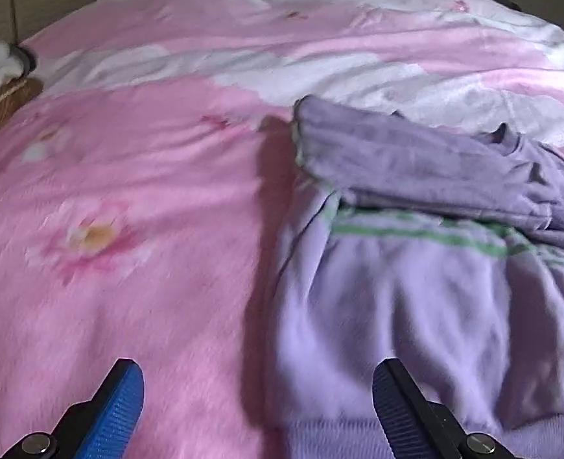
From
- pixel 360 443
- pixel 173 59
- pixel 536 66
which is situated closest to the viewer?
pixel 360 443

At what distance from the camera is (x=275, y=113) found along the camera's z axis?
1.355 feet

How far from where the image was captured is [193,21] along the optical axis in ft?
2.032

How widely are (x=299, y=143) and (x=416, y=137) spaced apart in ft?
0.357

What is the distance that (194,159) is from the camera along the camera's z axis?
1.036ft

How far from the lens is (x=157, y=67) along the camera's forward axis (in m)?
0.492

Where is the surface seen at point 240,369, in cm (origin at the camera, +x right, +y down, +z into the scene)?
(-1.9, 6.4, 17.6)

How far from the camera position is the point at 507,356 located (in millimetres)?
190

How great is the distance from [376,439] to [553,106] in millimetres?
554

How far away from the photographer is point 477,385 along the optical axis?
175 millimetres

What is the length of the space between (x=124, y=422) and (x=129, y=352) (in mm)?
94

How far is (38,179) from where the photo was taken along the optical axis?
0.888ft

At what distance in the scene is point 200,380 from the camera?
0.560ft

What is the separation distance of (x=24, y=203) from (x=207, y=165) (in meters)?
0.144

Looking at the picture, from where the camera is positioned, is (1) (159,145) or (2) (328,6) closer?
(1) (159,145)

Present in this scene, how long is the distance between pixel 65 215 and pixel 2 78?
32.5 cm

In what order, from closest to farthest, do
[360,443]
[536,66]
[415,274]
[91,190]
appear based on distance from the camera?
[360,443] < [415,274] < [91,190] < [536,66]

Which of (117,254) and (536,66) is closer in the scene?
(117,254)

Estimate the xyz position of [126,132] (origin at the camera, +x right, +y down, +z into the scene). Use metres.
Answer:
(-0.143, -0.093, 0.345)

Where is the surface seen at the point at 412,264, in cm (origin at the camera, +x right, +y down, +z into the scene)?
(7.5, 1.9, 22.1)

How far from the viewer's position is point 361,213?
253mm

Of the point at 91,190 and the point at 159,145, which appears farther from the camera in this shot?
the point at 159,145

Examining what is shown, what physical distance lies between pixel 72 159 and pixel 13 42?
155.8 cm
